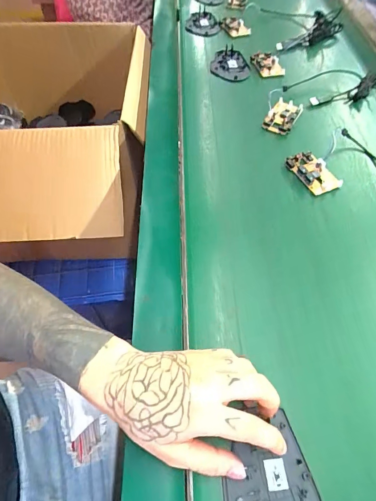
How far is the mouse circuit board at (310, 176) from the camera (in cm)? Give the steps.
Edges: (295, 154), (332, 191)
Actual size ~ 7.4 cm
Size in pixels = sqrt((332 - 295)**2 + (191 - 154)**2) = 52 px
Focal length ~ 330 px
Depth = focal length * actual size / size in pixels = 330 * 7.4 / 52 = 47.0 cm
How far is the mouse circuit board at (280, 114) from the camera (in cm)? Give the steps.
Edges: (291, 100), (271, 132)
Actual size ~ 6.3 cm
Size in pixels = sqrt((291 - 271)**2 + (132 - 100)**2) = 38 px
Depth = focal length * actual size / size in pixels = 330 * 6.3 / 38 = 54.7 cm
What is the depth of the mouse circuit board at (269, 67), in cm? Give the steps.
Edges: (250, 57), (284, 75)
Actual size ~ 7.5 cm
Size in pixels = sqrt((284 - 250)**2 + (75 - 57)**2) = 38 px
Depth = focal length * actual size / size in pixels = 330 * 7.5 / 38 = 65.1 cm
